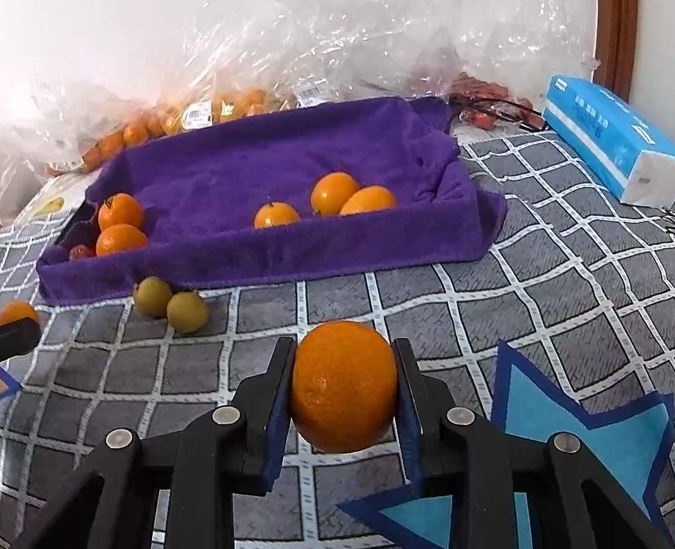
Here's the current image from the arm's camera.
Question: In this picture, how far from the camera is the surface at [300, 323]? Reply in plain English.
Answer: Maybe 0.199 meters.

Question: Now find how far the surface at [300, 323] is from the surface at [508, 215]. Reply in plain English.
Answer: It comes to 0.159 meters.

Question: What's the straight distance from the surface at [191, 513] over to the surface at [556, 403]? Reply in plain English.
Answer: Just about 0.158 meters.

